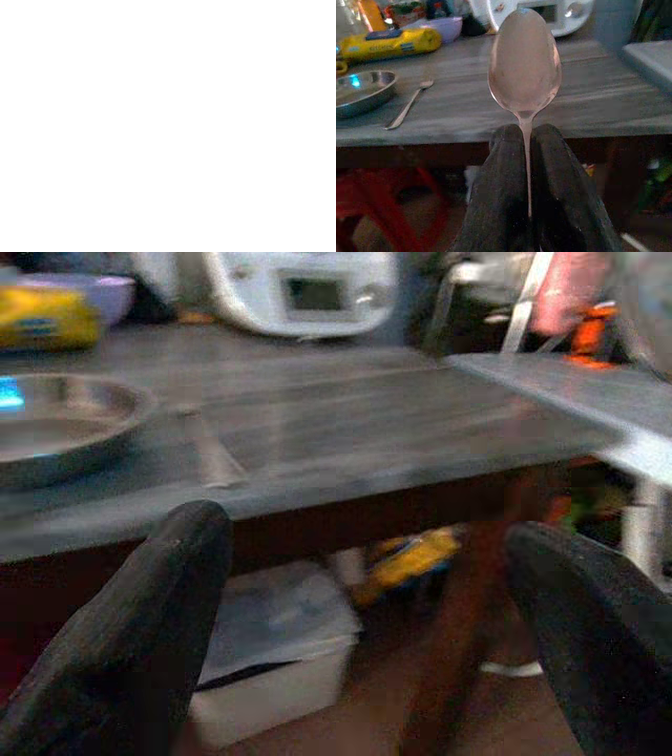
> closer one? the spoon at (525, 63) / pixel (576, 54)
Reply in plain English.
Going with the spoon at (525, 63).
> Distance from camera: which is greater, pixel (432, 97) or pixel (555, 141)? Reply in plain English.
Pixel (432, 97) sits farther back.
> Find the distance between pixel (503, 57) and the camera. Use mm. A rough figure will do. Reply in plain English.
Roughly 122 millimeters.
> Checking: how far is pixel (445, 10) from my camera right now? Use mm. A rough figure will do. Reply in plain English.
It's 773 millimeters away.
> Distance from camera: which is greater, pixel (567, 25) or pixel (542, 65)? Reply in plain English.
Pixel (567, 25) lies farther out.
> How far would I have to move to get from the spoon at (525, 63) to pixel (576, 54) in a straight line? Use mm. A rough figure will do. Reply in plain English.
Roughly 435 millimeters in a straight line.
